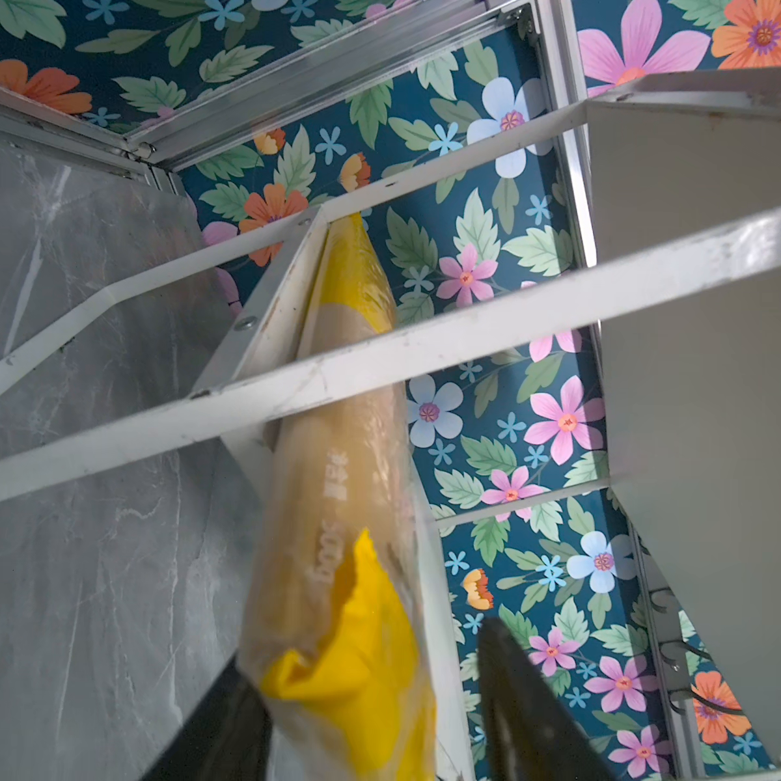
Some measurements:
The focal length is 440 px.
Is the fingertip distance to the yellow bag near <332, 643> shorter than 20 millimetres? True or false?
false

